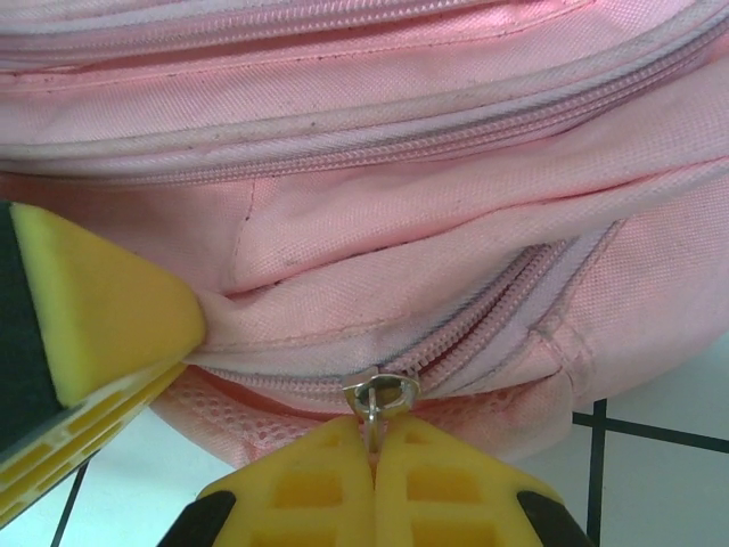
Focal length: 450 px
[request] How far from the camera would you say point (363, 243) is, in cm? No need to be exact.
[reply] 10 cm.
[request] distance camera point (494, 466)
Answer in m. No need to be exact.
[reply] 0.07 m.
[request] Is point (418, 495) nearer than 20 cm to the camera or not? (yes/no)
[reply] Yes.
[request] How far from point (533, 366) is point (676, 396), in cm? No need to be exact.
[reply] 7 cm.
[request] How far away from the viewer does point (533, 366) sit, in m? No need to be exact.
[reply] 0.11 m.
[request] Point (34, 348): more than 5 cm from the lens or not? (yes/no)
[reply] Yes.
